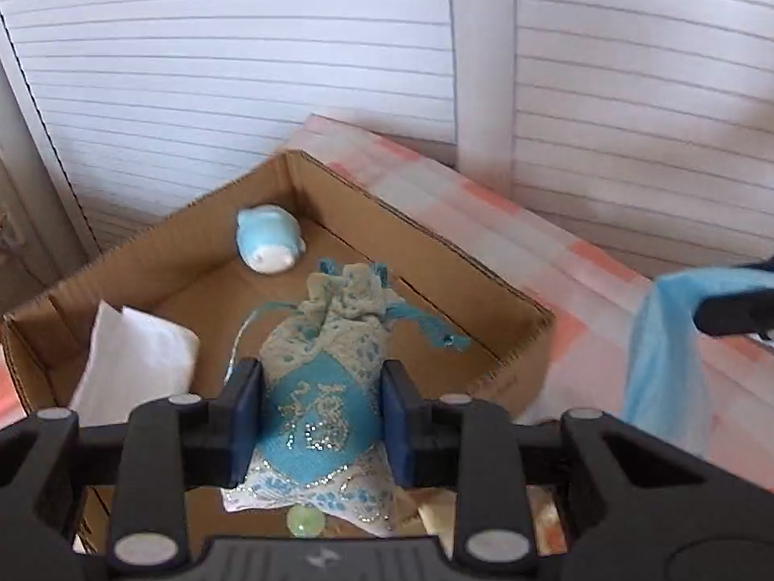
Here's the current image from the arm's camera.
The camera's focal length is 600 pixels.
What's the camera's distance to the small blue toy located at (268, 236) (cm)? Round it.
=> 42
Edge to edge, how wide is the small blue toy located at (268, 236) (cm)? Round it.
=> 5
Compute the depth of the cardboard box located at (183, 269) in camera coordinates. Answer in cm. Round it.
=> 44
